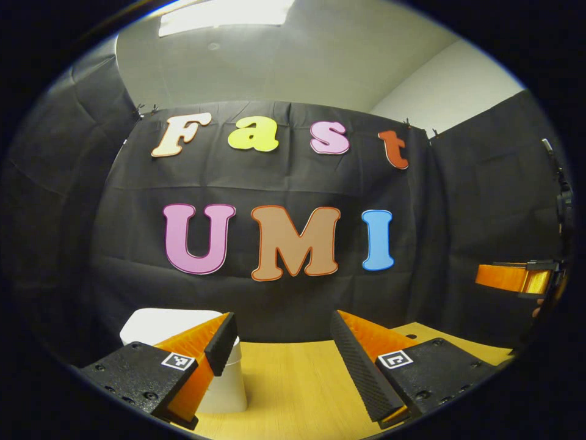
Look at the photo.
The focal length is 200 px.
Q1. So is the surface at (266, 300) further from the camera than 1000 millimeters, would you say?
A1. No.

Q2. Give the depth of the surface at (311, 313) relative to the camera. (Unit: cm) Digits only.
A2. 65.7

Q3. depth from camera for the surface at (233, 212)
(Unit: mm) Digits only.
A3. 659

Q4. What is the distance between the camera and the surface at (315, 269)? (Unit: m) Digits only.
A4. 0.677

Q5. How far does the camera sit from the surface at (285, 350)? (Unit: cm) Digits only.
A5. 57.2

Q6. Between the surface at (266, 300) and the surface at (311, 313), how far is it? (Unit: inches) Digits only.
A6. 7.2

